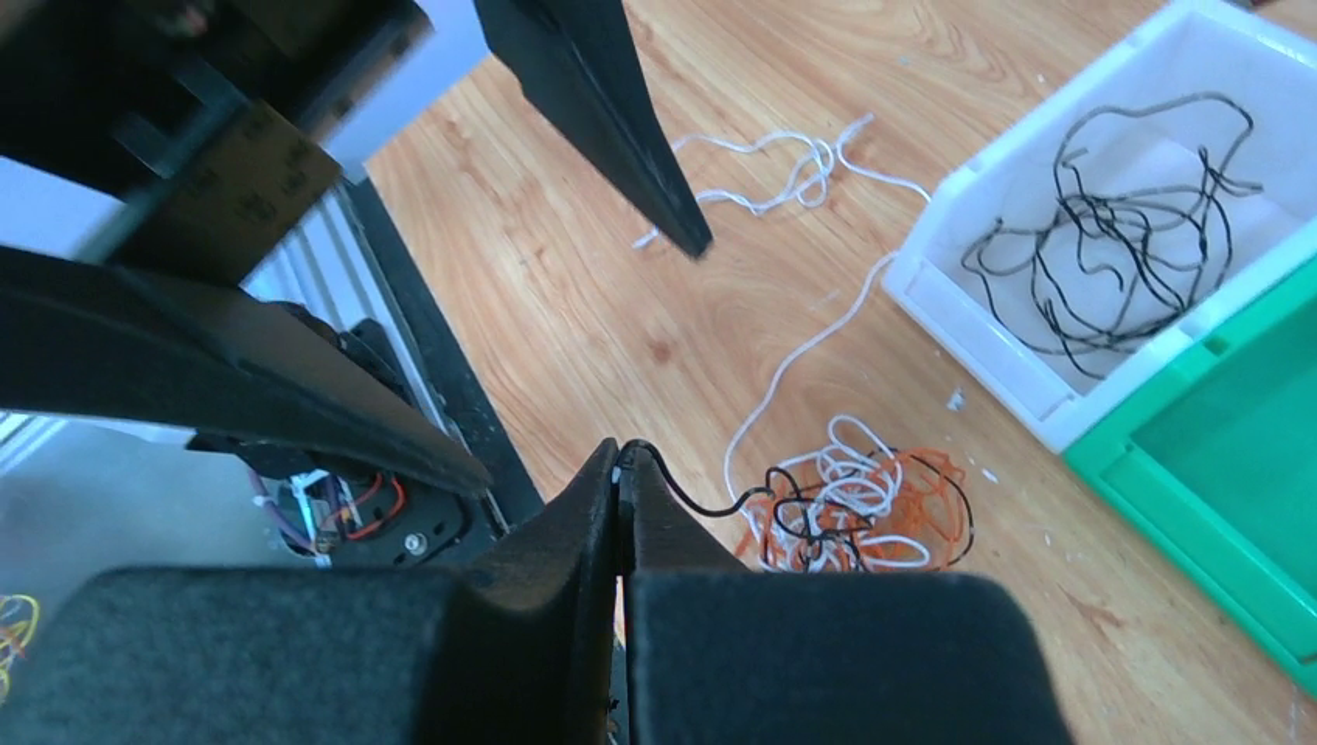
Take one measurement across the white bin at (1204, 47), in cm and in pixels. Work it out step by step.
True size ≈ 12.2 cm
Opposite edges: (1048, 100), (1220, 320)
Size in the image = √((1220 − 1048)² + (320 − 100)²) = 279 px
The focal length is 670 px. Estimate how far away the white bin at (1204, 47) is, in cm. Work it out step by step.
Distance = focal length × true size ÷ size in the image = 670 × 12.2 ÷ 279 = 29.3 cm
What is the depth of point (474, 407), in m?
0.487
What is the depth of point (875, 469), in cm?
35.4
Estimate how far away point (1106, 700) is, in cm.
28.8
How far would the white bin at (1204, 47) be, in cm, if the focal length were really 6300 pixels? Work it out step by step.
Distance = focal length × true size ÷ size in the image = 6300 × 12.2 ÷ 279 = 275.5 cm
